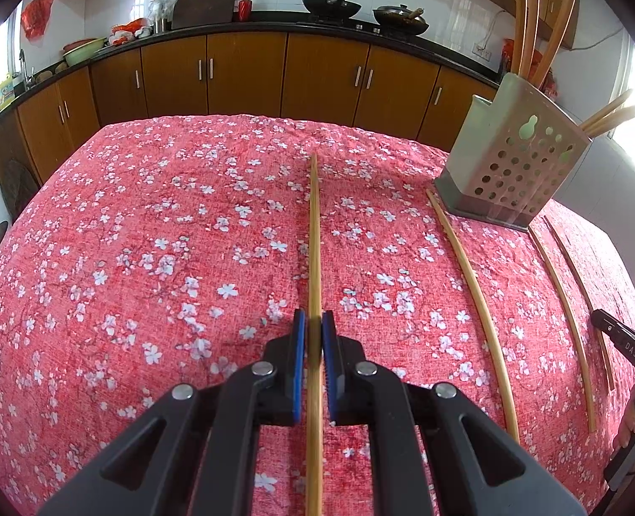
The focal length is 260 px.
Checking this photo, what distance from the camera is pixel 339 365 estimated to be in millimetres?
81

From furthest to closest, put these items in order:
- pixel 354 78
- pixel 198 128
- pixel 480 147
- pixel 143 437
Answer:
pixel 354 78 → pixel 198 128 → pixel 480 147 → pixel 143 437

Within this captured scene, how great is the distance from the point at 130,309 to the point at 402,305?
0.158 meters

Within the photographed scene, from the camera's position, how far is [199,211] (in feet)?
0.551

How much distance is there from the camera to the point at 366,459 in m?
0.090

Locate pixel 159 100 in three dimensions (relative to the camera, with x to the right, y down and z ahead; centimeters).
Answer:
(-83.1, -83.6, 98.3)

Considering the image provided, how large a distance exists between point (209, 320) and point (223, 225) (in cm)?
6.9

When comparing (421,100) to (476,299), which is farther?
(421,100)

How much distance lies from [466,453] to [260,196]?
192mm

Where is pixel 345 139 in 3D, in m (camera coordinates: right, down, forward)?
(0.032, -0.132, 0.267)

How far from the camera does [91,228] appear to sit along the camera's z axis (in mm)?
142

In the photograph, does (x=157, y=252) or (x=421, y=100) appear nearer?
(x=157, y=252)

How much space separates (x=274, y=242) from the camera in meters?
0.161

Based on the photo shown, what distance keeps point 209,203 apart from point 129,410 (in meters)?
0.146

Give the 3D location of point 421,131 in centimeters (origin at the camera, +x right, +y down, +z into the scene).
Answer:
(58.1, -70.5, 123.3)

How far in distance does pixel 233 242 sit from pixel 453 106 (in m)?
1.471

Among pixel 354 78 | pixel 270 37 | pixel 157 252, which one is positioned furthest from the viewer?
pixel 354 78

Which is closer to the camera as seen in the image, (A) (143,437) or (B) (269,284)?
(A) (143,437)

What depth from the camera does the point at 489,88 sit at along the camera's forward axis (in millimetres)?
956

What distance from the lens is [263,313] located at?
0.426 feet

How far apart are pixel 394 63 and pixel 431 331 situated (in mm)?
1294

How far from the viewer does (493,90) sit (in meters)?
0.957

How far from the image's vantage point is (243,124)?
264 mm
